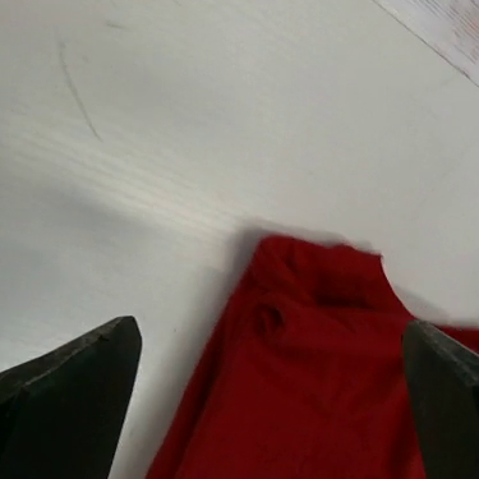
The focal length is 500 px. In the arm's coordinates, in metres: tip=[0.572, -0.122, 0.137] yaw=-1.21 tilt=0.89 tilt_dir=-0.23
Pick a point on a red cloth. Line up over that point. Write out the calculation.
Red cloth: at (286, 473)
Going straight down, the gripper lands at: (146, 275)
Gap right in the picture ≈ 0.075 m
Gap up in the picture ≈ -0.125 m
Picture right, in the arm's axes = (cos(yaw), sin(yaw)) = (cos(-1.21), sin(-1.21)) = (0.353, -0.936)
Picture up, in the arm's axes = (-sin(yaw), cos(yaw)) = (0.936, 0.353)
Move = gap right × picture right + gap up × picture up = 0.075 × (0.353, -0.936) + (-0.125) × (0.936, 0.353) = (-0.091, -0.114) m
Goal = tip + move = (0.572, -0.122) + (-0.091, -0.114) = (0.481, -0.236) m
Distance to move = √((-0.091)² + (-0.114)²) = 0.146 m
Lined up before moving (within 0.02 m)? 0.146 ≥ 0.02, so no
